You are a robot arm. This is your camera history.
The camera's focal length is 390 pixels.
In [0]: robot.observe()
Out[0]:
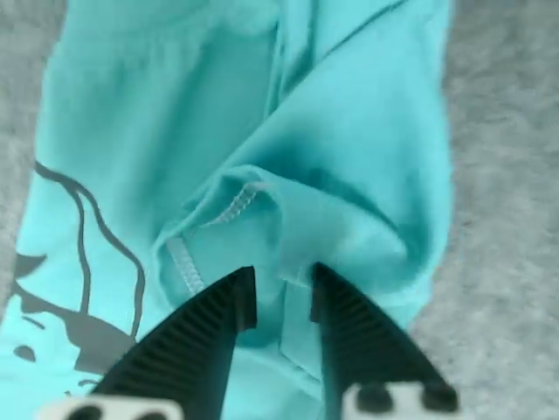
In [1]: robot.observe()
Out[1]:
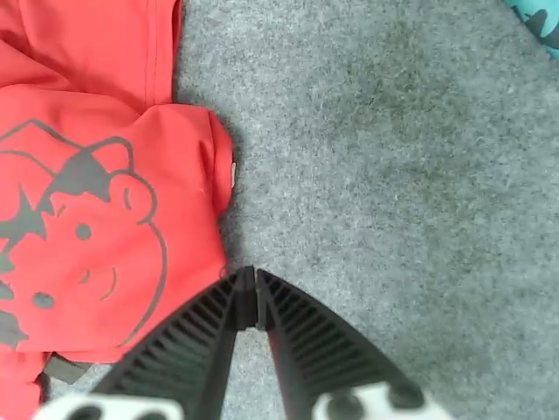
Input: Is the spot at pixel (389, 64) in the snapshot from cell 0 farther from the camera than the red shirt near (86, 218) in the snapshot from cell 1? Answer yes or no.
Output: No
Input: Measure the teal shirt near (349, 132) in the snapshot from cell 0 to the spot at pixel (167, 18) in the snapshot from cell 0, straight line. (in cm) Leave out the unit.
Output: 6.2
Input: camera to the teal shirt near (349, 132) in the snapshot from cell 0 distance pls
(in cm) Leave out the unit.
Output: 10.6
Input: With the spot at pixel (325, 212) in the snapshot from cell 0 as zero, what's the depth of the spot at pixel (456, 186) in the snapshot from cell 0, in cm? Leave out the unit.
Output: 3.1
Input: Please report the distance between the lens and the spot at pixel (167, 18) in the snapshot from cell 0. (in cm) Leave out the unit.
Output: 11.4
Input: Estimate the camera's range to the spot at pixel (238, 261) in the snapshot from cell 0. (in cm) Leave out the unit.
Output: 12.8
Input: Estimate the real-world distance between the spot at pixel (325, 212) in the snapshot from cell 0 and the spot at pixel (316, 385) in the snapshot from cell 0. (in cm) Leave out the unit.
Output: 7.5
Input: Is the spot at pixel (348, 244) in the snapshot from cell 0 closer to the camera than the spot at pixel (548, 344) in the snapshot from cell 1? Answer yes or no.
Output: Yes
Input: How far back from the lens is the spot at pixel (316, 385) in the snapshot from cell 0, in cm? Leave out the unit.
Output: 14.8
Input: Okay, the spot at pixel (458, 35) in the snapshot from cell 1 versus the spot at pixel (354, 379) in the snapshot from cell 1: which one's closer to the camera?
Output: spot at pixel (354, 379) in the snapshot from cell 1
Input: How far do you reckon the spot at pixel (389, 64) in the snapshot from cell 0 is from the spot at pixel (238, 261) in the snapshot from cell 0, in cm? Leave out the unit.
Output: 7.3
